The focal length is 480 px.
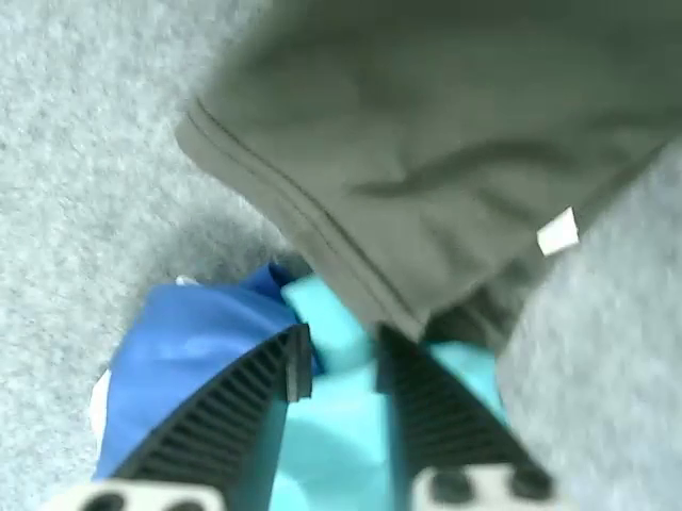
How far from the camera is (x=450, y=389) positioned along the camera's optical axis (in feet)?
0.335

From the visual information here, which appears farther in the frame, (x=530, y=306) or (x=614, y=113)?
(x=530, y=306)

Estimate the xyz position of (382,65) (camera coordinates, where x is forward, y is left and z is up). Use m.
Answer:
(0.191, -0.017, 0.076)

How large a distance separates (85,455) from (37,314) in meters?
0.097

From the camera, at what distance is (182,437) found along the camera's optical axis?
0.089 metres

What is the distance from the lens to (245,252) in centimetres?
23.5

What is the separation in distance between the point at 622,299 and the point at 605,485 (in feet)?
0.326

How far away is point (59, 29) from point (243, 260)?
0.437ft

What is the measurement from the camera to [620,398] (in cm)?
22.0

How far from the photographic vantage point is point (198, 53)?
20.9 centimetres

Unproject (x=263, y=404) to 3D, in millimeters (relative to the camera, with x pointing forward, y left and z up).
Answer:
(101, 16, -31)

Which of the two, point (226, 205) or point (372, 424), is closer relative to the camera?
point (372, 424)

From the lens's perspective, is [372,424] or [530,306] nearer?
[372,424]

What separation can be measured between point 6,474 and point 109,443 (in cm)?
15.6

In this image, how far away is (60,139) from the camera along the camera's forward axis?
9.31 inches

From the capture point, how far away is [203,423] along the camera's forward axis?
93mm

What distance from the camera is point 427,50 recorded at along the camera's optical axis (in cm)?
18.7

